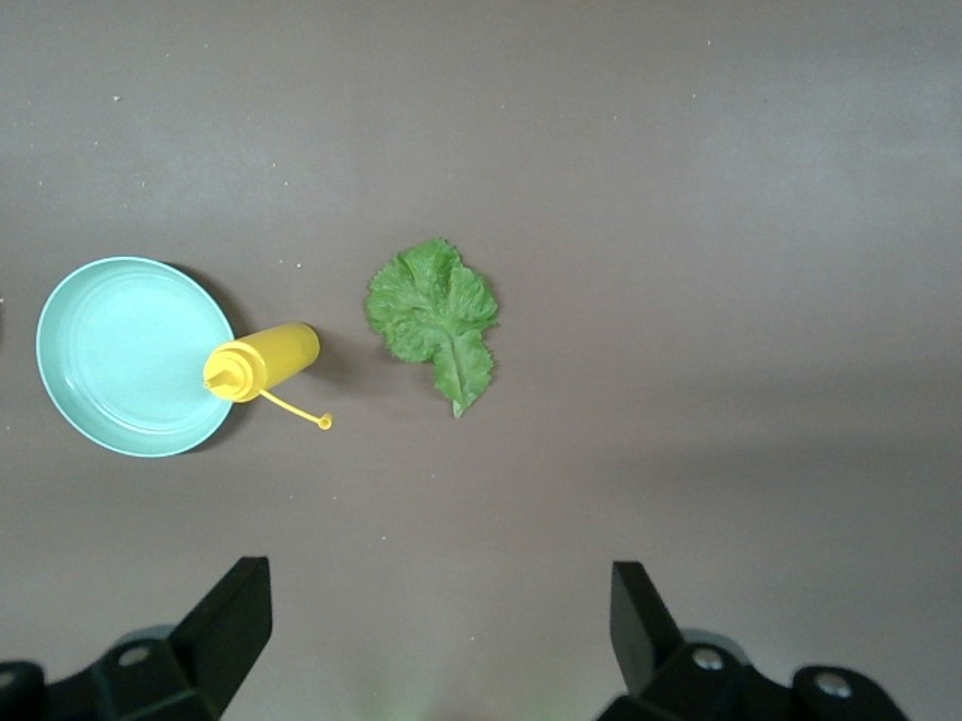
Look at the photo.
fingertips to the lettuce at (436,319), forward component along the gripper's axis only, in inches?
15.9in
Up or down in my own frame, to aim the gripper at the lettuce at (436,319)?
up
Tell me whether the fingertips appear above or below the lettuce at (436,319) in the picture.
below
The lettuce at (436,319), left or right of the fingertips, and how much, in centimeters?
left 3.1cm
